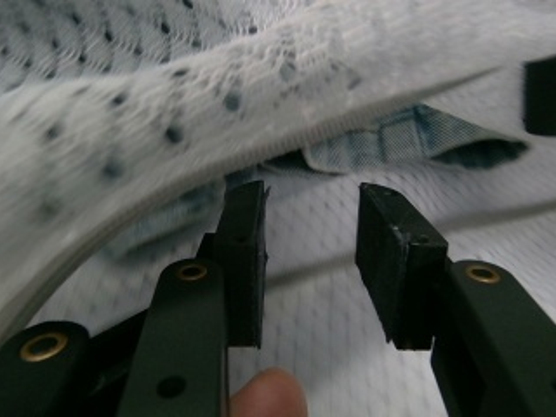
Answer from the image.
[request] Any idea how far the surface at (414, 296) is from the surface at (367, 228)?
[reply] About 2.3 centimetres
[request] i need the depth for the surface at (367, 228)
[reply] About 9.4 centimetres
[request] Report the depth value at the surface at (536, 191).
[reply] About 17.0 centimetres
